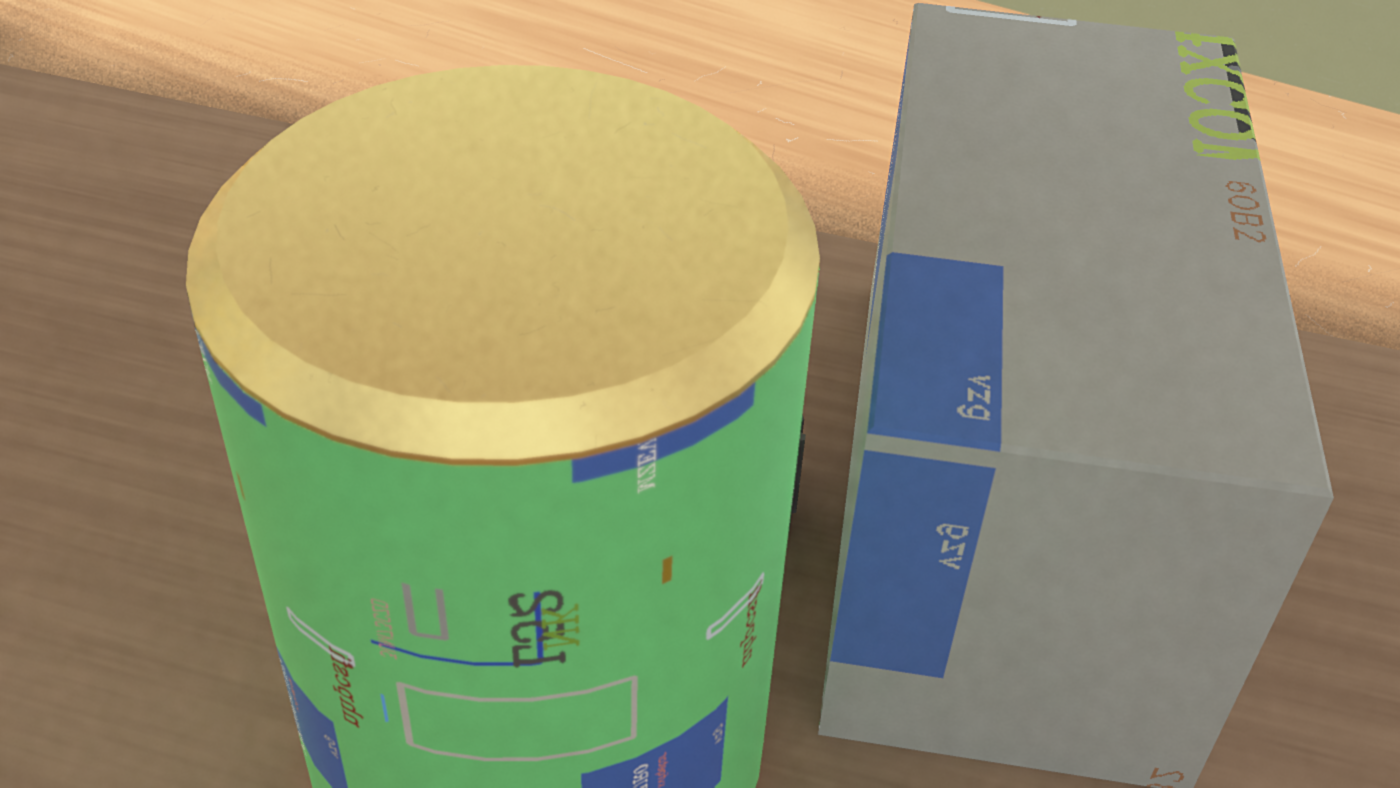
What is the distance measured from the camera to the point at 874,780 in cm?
24.5

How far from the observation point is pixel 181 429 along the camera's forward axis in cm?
29.9

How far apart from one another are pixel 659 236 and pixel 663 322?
15 millimetres

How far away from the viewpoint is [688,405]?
0.154m

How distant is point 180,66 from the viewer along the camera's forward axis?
419mm

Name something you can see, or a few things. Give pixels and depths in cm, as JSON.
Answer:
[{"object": "box", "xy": [1070, 407], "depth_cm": 20.5}]

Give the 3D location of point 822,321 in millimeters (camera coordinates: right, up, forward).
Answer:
(28, 16, 331)

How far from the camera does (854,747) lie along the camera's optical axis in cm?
24.9

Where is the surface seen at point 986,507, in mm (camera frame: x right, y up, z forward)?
(40, -16, 207)

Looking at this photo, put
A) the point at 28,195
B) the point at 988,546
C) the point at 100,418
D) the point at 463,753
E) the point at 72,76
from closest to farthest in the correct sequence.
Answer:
the point at 463,753, the point at 988,546, the point at 100,418, the point at 28,195, the point at 72,76

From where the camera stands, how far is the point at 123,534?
27.7 cm

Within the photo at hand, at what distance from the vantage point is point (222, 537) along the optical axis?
278 millimetres

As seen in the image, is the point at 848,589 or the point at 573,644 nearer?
the point at 573,644

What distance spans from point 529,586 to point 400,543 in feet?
0.049

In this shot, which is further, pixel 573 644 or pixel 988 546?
pixel 988 546

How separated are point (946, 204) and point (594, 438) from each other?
4.32 inches

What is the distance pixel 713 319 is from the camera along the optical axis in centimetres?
15.9

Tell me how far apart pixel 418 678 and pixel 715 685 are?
4.0 centimetres
